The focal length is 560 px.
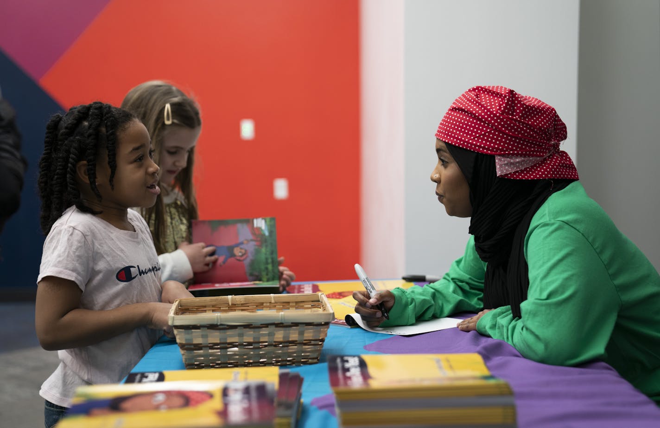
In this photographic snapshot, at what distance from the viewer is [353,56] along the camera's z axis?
3812 mm

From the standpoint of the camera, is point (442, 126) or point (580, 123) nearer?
point (442, 126)

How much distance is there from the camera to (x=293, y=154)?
3.86m

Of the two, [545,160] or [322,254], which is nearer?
[545,160]

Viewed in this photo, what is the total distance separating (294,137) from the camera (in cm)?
384

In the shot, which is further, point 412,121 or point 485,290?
point 412,121

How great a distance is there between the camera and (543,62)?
224cm

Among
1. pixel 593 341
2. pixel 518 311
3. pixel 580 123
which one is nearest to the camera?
pixel 593 341

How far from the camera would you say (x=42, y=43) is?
12.8 ft

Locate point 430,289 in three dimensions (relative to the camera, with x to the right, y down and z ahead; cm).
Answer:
(26, 19, 145)

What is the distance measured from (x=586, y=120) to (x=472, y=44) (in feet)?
2.15

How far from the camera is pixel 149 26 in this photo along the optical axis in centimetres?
371

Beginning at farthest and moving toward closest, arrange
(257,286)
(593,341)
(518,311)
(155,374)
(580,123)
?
(580,123) > (257,286) > (518,311) > (593,341) > (155,374)

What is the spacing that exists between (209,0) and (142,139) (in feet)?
8.93

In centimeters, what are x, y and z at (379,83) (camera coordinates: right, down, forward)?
(26, -67, 290)

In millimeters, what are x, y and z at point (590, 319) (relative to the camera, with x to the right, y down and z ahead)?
(463, 186, 997)

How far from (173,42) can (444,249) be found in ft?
7.91

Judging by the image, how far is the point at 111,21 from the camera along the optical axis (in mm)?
3738

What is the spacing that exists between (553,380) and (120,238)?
92cm

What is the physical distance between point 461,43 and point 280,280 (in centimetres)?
121

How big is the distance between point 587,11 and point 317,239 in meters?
2.21

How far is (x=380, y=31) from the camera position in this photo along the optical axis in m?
2.84

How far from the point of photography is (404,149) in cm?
232
